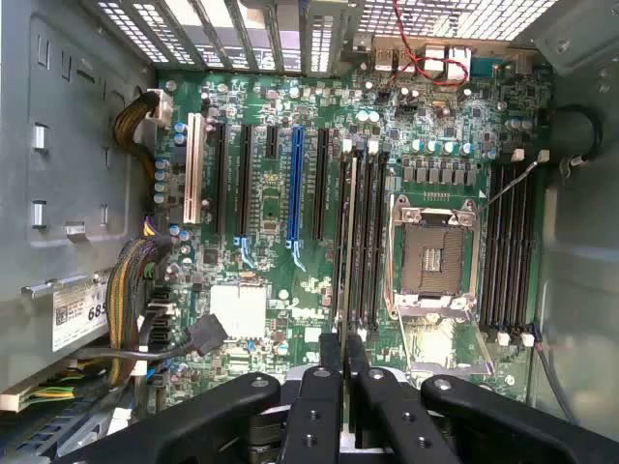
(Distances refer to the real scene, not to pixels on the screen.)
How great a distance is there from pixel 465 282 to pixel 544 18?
0.634ft

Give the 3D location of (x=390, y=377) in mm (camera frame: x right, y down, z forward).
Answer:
(23, 40, 109)

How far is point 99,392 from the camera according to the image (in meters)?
0.247

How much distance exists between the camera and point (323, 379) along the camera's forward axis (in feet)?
0.353

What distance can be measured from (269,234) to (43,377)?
0.183m

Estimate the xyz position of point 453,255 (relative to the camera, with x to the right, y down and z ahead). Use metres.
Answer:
(0.119, 0.016, 0.314)

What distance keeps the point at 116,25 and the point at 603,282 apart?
36.3 cm

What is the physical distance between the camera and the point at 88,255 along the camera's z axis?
0.772ft

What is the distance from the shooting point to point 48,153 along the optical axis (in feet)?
0.643

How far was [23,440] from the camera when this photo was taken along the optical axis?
0.768 ft

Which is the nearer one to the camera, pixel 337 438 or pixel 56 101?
pixel 337 438

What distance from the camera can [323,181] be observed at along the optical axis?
0.307 meters

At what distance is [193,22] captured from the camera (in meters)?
0.232

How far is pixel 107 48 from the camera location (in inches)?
9.56

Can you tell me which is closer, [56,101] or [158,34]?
[56,101]

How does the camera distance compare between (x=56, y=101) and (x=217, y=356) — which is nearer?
(x=56, y=101)

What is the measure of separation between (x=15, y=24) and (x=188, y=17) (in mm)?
89

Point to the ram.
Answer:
(348,243)

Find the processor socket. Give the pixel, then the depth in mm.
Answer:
[432, 255], 314 mm
